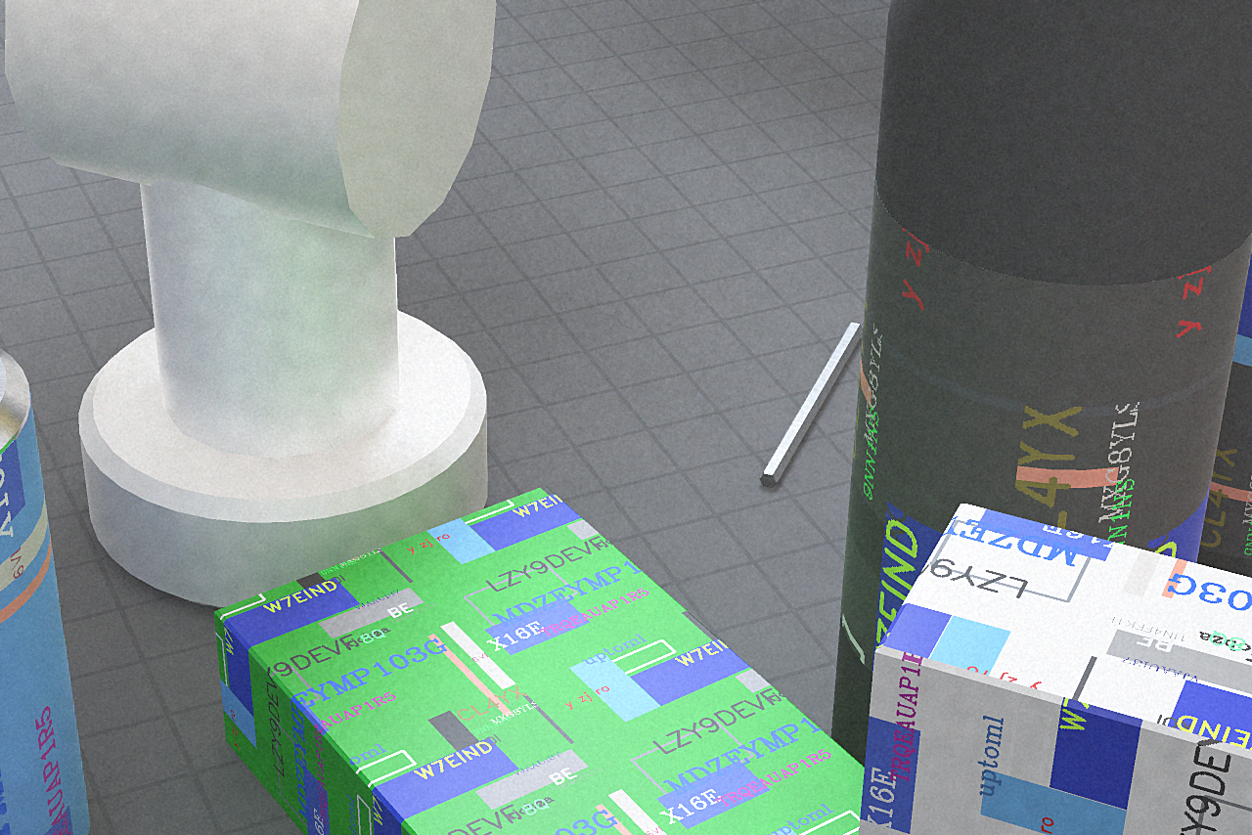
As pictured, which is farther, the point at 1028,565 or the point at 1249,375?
the point at 1249,375

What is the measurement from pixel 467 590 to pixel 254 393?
0.082 meters

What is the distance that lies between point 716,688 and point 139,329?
0.267 metres

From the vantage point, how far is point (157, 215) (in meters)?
0.598

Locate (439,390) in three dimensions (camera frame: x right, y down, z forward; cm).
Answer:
(-4.8, -0.7, 64.9)

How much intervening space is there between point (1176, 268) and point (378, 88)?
0.187m

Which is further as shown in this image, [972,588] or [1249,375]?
[1249,375]

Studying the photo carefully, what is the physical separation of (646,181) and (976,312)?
1.134ft

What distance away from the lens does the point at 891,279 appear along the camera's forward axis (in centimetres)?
49.9

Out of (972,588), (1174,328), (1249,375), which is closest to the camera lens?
(972,588)

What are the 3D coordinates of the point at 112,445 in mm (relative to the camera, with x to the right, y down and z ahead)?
(-128, 7, 626)

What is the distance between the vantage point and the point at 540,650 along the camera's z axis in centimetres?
55.4

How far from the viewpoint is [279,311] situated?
1.969 ft

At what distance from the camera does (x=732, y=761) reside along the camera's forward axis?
52.4 cm

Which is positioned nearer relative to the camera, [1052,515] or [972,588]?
[972,588]

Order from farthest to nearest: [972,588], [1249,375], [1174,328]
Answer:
[1249,375] > [1174,328] > [972,588]

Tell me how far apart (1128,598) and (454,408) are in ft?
1.026

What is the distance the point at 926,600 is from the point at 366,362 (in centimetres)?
29.2

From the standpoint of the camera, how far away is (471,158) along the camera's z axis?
0.830 metres

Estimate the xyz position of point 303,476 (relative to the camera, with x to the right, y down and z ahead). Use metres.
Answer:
(-0.079, 0.015, 0.616)

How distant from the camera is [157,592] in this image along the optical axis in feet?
2.080

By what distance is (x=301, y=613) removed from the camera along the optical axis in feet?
1.849

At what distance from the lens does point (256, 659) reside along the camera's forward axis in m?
0.551
